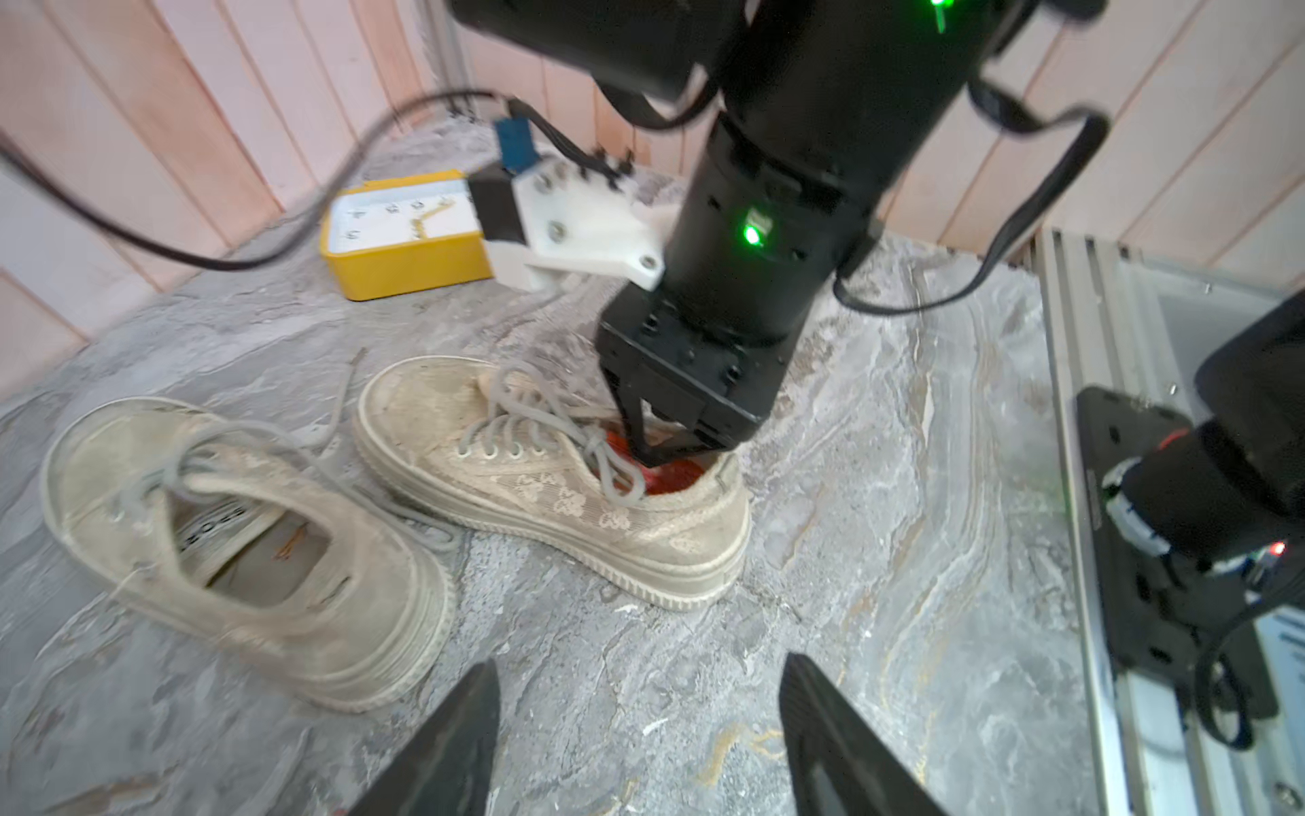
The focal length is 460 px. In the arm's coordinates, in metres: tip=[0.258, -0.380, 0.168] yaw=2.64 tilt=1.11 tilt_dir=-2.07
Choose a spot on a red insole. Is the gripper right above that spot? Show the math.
Red insole: pixel (671, 478)
Spot straight below the gripper: (649, 735)
Gap right in the picture ≈ 0.013 m
Gap up in the picture ≈ 0.096 m
Picture right, in the arm's axes = (cos(yaw), sin(yaw)) = (cos(2.64), sin(2.64)) = (-0.877, 0.481)
Picture up, in the arm's axes = (-sin(yaw), cos(yaw)) = (-0.481, -0.877)
Move = gap right × picture right + gap up × picture up = 0.013 × (-0.877, 0.481) + 0.096 × (-0.481, -0.877) = (-0.058, -0.078) m
Target = tip + move = (0.258, -0.380) + (-0.058, -0.078) = (0.200, -0.458) m
Length of the move = √((-0.058)² + (-0.078)²) = 0.097 m
Lined up (within 0.02 m)? 0.097 ≥ 0.02, so no
